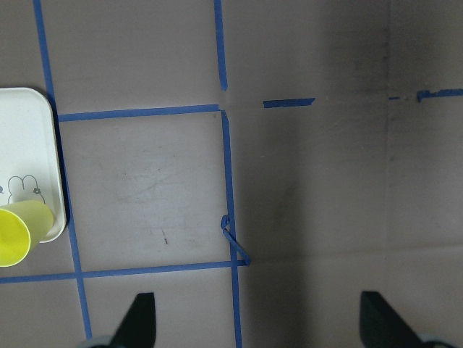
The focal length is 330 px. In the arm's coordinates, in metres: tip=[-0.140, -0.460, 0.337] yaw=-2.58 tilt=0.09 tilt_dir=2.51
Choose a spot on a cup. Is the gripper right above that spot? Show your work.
Cup: at (26, 220)
Spot straight below the gripper: (234, 171)
Gap right in the image ~ -0.265 m
Gap up in the image ~ -0.044 m
Image right, in the arm's axes = (cos(yaw), sin(yaw)) = (cos(-2.58), sin(-2.58)) = (-0.846, -0.533)
Image up, in the arm's axes = (-sin(yaw), cos(yaw)) = (0.533, -0.846)
Move = gap right * image right + gap up * image up = -0.265 * (-0.846, -0.533) + (-0.044) * (0.533, -0.846) = (0.201, 0.178) m
Goal = tip + move = (-0.140, -0.460) + (0.201, 0.178) = (0.061, -0.282) m
Length of the move = sqrt(0.201**2 + 0.178**2) = 0.268 m
Lined up (within 0.02 m)? 0.268 >= 0.02, so no
